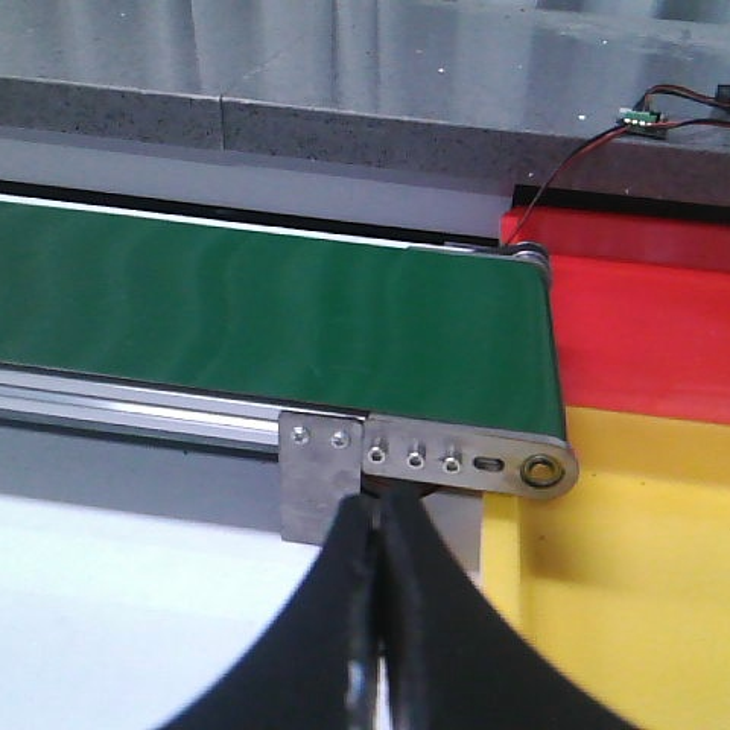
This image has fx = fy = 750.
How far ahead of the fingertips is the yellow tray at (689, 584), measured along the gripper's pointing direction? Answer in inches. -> 6.3 inches.
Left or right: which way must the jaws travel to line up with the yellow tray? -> Right.
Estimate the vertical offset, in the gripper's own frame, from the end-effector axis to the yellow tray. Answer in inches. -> 5.1 inches down.
